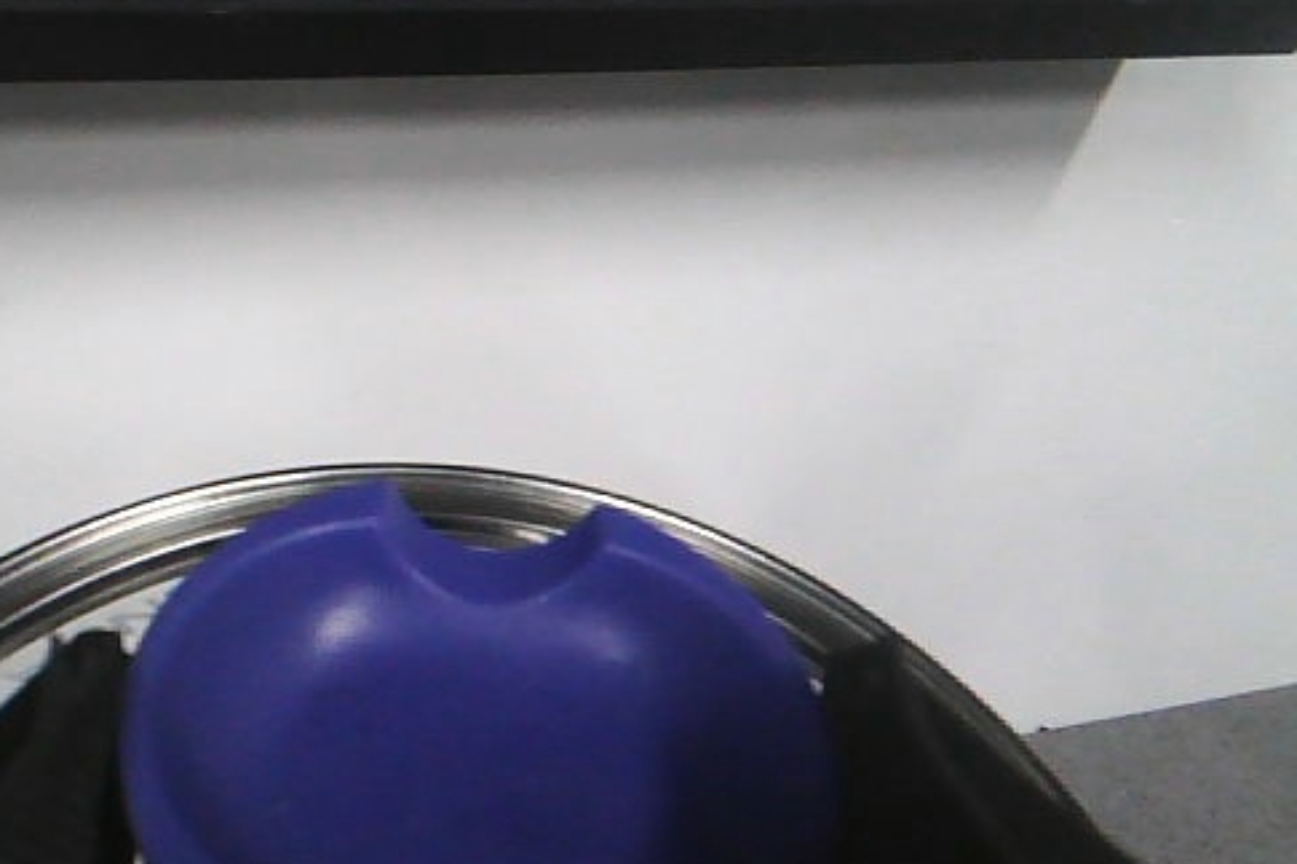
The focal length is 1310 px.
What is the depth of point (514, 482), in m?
0.20
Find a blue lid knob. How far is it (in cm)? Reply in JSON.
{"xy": [480, 801], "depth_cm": 11.5}
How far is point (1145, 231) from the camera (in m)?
0.48
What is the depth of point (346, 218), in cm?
38.8
